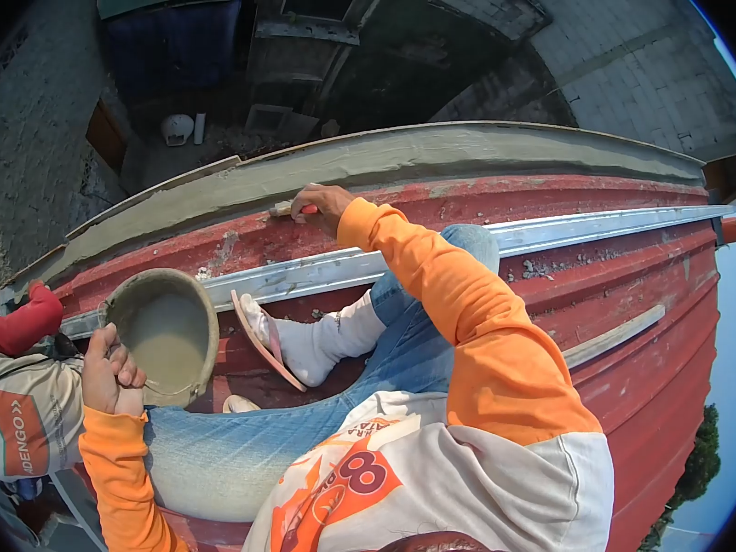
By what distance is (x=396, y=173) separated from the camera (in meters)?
0.568

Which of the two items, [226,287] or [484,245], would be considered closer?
[484,245]

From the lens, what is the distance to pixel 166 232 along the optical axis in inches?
21.83

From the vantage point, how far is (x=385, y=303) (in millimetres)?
465

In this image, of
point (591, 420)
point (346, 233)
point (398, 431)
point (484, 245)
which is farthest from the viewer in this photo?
point (484, 245)

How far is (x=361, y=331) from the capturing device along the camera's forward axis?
0.487 meters

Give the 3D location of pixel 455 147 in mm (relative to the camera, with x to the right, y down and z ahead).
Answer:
(191, -281, 553)

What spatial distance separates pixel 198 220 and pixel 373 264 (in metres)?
0.411

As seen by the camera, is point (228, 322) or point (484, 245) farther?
point (228, 322)

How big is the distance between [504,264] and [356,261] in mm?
342

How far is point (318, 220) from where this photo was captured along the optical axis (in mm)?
387

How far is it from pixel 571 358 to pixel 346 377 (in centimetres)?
56.3

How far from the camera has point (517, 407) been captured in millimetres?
197

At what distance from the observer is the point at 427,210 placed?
576 mm

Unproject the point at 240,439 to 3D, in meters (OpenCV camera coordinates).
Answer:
(-0.159, 0.203, 0.282)

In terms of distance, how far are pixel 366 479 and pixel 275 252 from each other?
1.582 feet

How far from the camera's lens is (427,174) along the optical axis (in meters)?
0.581

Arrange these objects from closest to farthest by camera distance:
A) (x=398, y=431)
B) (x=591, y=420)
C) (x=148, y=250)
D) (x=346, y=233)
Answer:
(x=591, y=420) < (x=398, y=431) < (x=346, y=233) < (x=148, y=250)

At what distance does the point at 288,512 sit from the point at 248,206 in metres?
0.560

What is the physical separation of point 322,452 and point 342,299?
1.108ft

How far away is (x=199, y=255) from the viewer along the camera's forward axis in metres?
0.556

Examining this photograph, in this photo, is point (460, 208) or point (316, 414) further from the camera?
point (460, 208)

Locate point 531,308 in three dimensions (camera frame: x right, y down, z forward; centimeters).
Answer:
(39.2, 7.4, 59.2)
